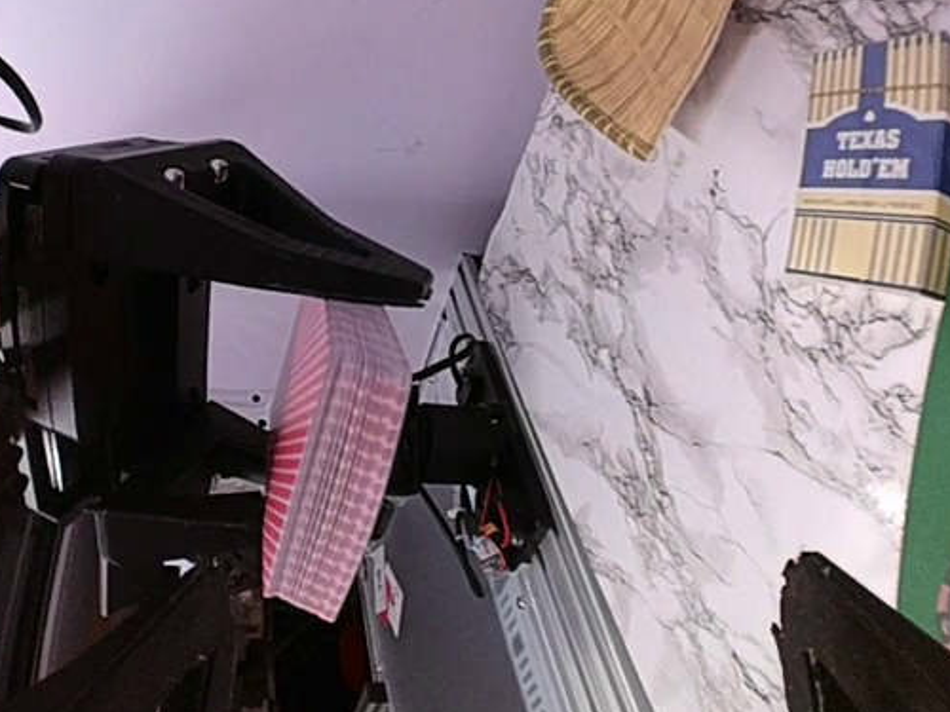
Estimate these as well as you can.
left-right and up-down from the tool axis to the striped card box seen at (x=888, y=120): right by 5 in and up by 2 in
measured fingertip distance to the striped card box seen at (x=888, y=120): 8 in
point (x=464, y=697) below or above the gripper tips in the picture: below
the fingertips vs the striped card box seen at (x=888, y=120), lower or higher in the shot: lower
